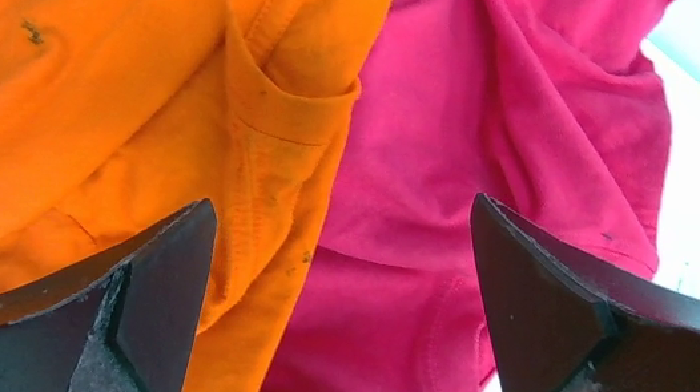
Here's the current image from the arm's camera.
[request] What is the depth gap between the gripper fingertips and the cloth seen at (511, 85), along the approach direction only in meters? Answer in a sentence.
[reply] That'd be 0.091 m.
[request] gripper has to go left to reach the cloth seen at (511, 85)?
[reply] no
